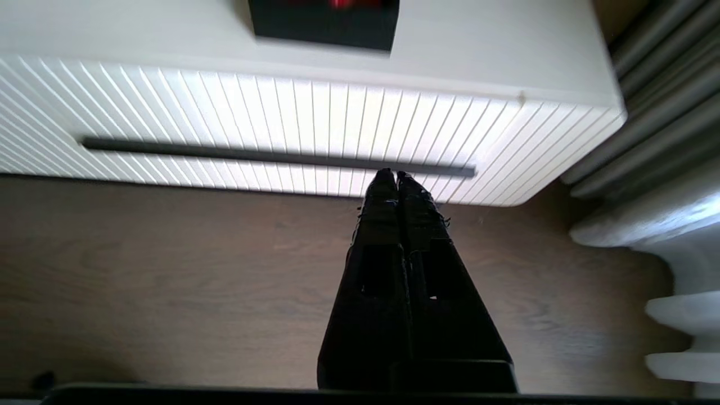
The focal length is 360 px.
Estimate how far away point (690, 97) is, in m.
0.59
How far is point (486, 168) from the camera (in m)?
0.54
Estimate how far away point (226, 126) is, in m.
0.47
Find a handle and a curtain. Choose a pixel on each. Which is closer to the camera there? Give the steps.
Handle: pixel (276, 156), depth ~ 53.4 cm
Curtain: pixel (664, 185), depth ~ 67.9 cm
Comparison: 53.4 < 67.9
Closer to the camera: handle
